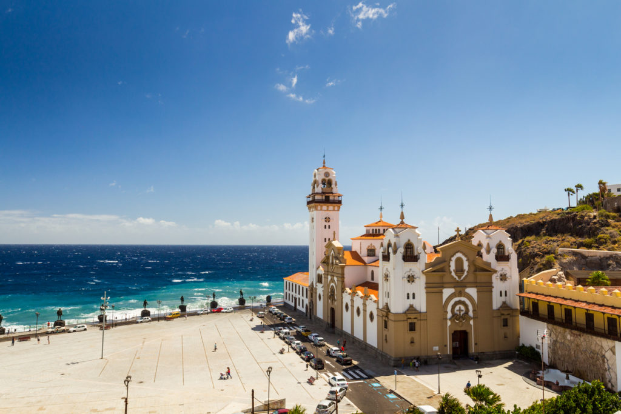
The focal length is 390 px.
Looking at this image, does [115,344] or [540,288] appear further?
[115,344]

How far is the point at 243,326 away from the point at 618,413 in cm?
5534

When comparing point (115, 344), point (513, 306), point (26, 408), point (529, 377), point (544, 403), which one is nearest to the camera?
point (544, 403)

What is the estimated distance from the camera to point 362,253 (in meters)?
60.6

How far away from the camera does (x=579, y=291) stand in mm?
36906

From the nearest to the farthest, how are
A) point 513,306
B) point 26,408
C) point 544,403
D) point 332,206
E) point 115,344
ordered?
point 544,403
point 26,408
point 513,306
point 115,344
point 332,206

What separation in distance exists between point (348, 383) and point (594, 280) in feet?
102

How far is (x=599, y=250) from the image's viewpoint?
2598 inches

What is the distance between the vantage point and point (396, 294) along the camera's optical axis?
4291cm

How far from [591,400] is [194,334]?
51.0 metres

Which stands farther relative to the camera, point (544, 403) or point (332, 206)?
point (332, 206)

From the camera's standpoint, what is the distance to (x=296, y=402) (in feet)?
108

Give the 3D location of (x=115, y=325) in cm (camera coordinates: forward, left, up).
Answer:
(6869, 3470, -2105)

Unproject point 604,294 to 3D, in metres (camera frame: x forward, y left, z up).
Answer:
(34.38, -26.22, -7.78)

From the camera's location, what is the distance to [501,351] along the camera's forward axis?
4509 centimetres

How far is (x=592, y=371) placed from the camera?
34.3 meters

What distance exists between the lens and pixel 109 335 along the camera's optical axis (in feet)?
199

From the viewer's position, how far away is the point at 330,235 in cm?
6656

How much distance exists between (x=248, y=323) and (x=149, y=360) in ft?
73.2

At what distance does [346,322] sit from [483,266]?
19.7 meters

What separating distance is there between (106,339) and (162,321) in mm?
14437

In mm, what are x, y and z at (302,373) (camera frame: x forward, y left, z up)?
(40969, 805, -17638)

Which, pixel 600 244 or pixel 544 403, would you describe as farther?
pixel 600 244
